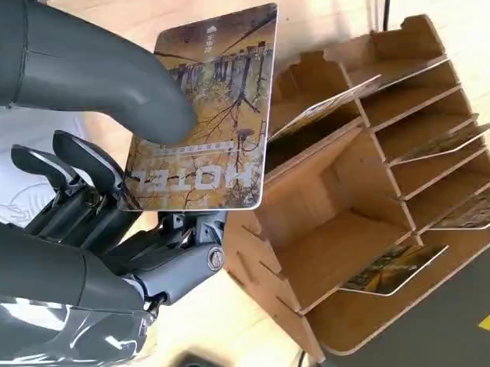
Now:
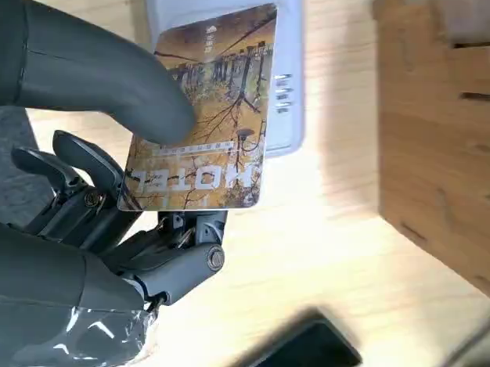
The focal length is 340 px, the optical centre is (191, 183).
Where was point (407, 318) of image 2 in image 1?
[268, 330]
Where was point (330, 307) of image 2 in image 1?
[204, 347]
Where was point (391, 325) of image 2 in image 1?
[258, 340]
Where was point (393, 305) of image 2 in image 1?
[254, 325]
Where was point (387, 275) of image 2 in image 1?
[242, 303]
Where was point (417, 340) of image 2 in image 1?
[282, 342]
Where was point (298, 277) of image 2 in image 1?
[167, 334]
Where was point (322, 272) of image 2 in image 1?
[187, 322]
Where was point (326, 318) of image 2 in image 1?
[202, 356]
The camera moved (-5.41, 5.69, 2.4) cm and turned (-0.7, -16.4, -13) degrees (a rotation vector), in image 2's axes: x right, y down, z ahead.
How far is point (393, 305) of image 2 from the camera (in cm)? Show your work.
Same point in image 1: (254, 325)
Lens distortion: small
Without the rotation = (254, 325) rotated by (0.7, 16.4, 13) degrees = (324, 355)
Disparity in x = 324 - 393 = -69 px
Pixels from centre = 324 - 191 = 133 px
Depth = (focal length * move right - pixels from centre * move ahead) / disparity = (340 * (-5.41) - 133 * 2.4) / (-69) = (-1839.4 - 319.2) / (-69) = -2158.6 / (-69) = 31.3 cm
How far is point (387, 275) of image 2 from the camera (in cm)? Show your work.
Same point in image 1: (242, 303)
Lens distortion: small
Without the rotation = (242, 303) rotated by (0.7, 16.4, 13) degrees = (316, 328)
Disparity in x = 316 - 387 = -71 px
Pixels from centre = 316 - 191 = 125 px
Depth = (focal length * move right - pixels from centre * move ahead) / disparity = (340 * (-5.41) - 125 * 2.4) / (-71) = (-1839.4 - 300) / (-71) = -2139.4 / (-71) = 30.1 cm
